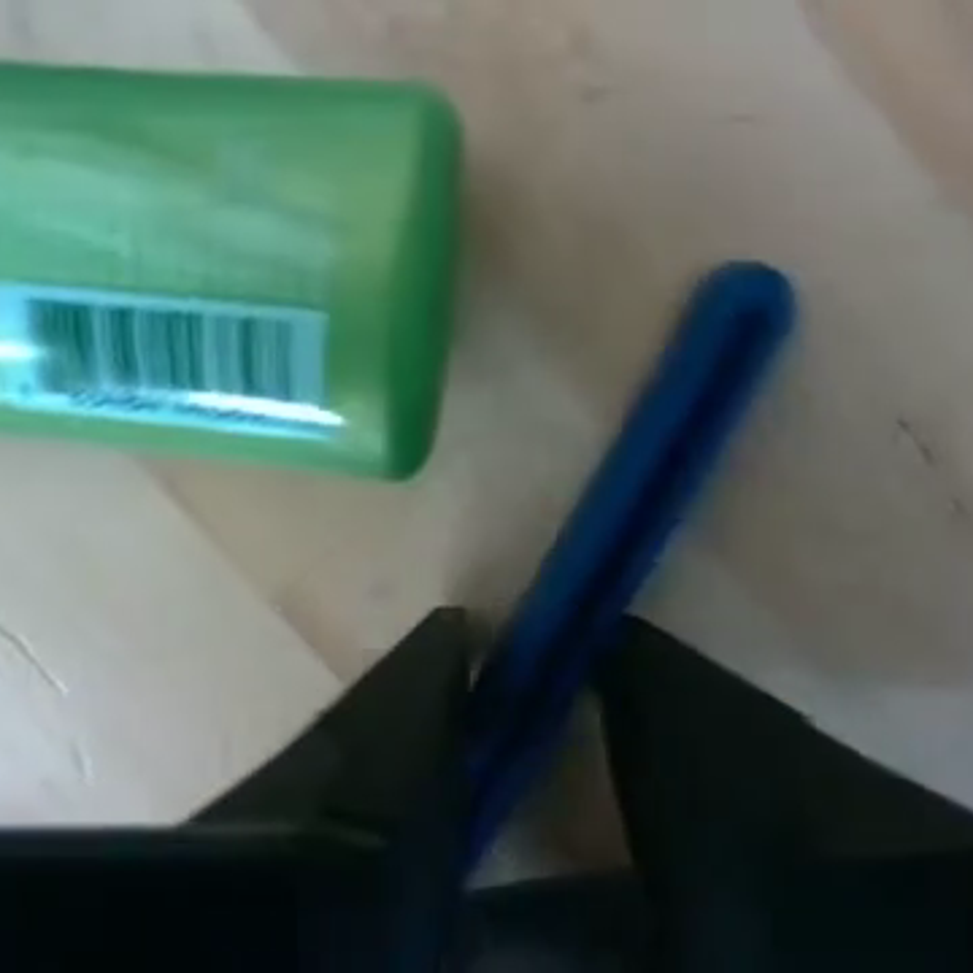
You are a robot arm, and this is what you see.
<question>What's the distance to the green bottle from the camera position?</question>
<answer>2.9in</answer>
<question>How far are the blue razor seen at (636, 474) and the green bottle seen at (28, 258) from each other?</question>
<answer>2.5in</answer>
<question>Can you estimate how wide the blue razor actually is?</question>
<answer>0.4in</answer>
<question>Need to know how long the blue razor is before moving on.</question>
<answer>2.7in</answer>
